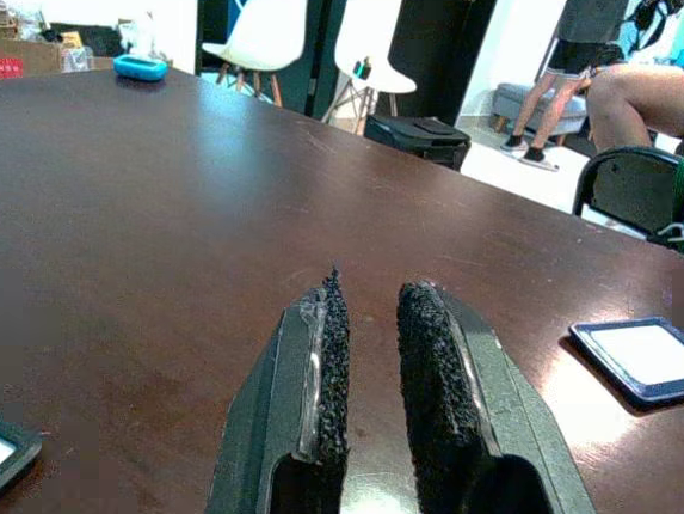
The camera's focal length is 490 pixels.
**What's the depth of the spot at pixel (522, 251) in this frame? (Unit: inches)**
approx. 18.3 inches

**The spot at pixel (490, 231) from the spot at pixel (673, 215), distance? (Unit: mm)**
approx. 466 millimetres

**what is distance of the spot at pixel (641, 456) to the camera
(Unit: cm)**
approx. 26.4 centimetres

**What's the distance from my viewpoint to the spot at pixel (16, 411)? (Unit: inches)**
approx. 8.2 inches

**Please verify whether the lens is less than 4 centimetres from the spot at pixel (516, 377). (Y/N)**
N

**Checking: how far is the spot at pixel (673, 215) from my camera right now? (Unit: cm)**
approx. 76.9 centimetres

